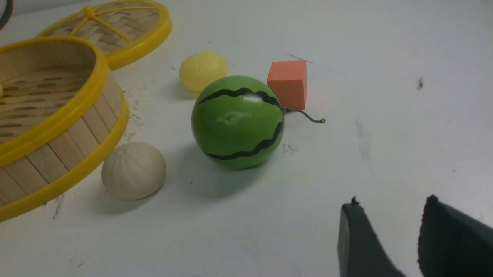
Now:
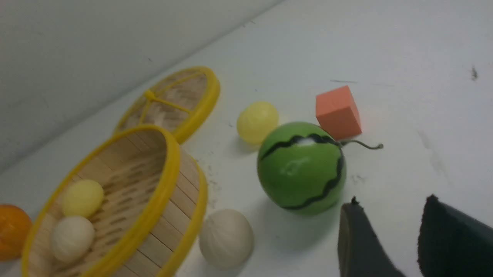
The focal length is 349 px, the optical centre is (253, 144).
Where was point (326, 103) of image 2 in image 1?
[280, 71]
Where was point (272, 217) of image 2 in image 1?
[191, 165]
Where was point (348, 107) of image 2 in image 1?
[300, 81]
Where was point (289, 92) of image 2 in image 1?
[243, 53]
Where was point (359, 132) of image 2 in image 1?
[302, 108]
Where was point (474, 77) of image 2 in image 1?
[419, 87]
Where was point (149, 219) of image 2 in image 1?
[50, 128]
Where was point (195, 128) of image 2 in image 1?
[132, 60]
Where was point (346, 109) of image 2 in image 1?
[299, 81]
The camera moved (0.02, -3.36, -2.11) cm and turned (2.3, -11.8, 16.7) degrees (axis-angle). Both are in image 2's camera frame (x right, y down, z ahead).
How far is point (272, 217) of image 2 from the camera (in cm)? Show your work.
Match in image 1: (191, 165)
Lens distortion: small
With the camera's turn undone = (191, 165) rotated by (-2.3, 11.8, -16.7) degrees = (273, 185)
Parallax in y = 185 - 217 = -32 px
Pixels from centre = 185 - 144 = 41 px
Depth = (focal length × move down - pixels from centre × move ahead) / parallax = (349 × (-3.36) - 41 × (-2.11)) / (-32) = (-1172.64 - (-86.51)) / (-32) = -1086.13 / (-32) = 33.9 cm
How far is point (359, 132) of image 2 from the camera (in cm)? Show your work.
Match in image 1: (302, 108)
Lens distortion: small
With the camera's turn undone = (302, 108) rotated by (-2.3, 11.8, -16.7) degrees = (366, 97)
Parallax in y = 97 - 132 = -35 px
Pixels from centre = 97 - 144 = -47 px
Depth = (focal length × move down - pixels from centre × move ahead) / parallax = (349 × (-3.36) - (-47) × (-2.11)) / (-35) = (-1172.64 - 99.17) / (-35) = -1271.81 / (-35) = 36.3 cm
